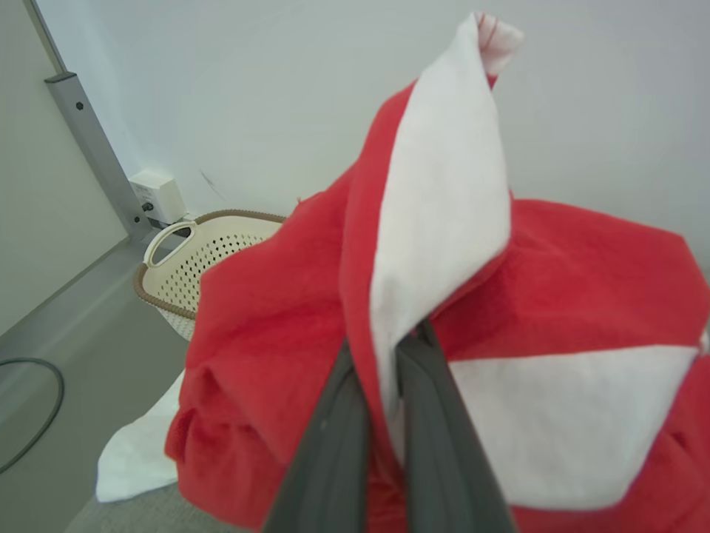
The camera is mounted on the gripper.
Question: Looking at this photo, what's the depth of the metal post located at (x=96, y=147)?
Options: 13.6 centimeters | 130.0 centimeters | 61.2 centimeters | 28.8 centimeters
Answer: 61.2 centimeters

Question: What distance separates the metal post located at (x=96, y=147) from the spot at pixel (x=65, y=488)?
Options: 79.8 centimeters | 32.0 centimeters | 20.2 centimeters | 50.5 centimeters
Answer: 50.5 centimeters

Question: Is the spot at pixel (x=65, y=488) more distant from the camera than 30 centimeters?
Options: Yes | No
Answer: Yes

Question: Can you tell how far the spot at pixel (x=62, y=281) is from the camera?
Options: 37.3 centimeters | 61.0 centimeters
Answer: 61.0 centimeters

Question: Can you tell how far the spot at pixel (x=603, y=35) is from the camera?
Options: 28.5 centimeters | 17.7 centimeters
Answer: 28.5 centimeters

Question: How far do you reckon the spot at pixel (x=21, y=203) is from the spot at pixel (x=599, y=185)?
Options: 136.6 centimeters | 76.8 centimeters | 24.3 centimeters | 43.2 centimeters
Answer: 76.8 centimeters

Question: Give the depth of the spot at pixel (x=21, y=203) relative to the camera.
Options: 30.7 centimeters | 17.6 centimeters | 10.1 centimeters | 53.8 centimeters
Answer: 53.8 centimeters

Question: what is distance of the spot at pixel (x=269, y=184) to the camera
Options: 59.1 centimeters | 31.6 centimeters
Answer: 59.1 centimeters

